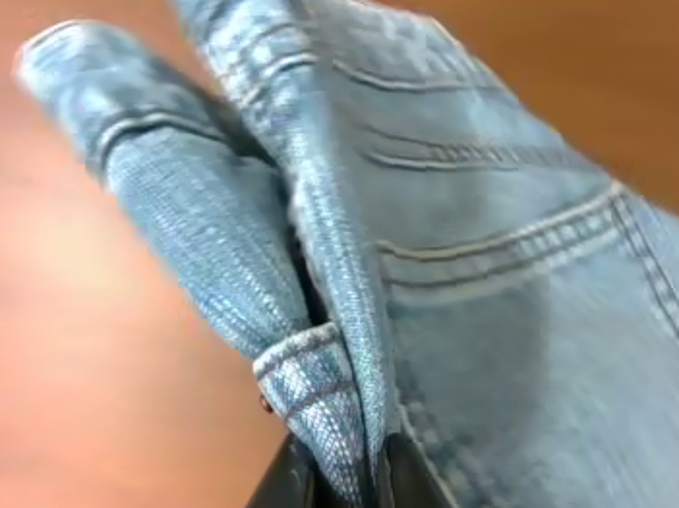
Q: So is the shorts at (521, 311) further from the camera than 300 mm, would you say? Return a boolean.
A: false
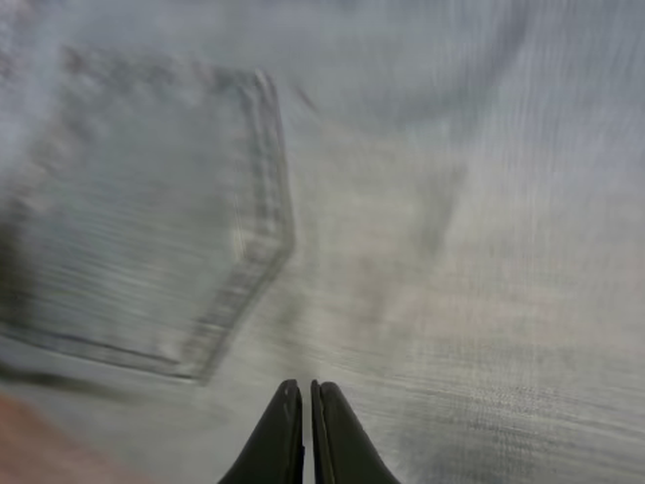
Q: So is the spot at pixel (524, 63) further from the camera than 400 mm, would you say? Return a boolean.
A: false
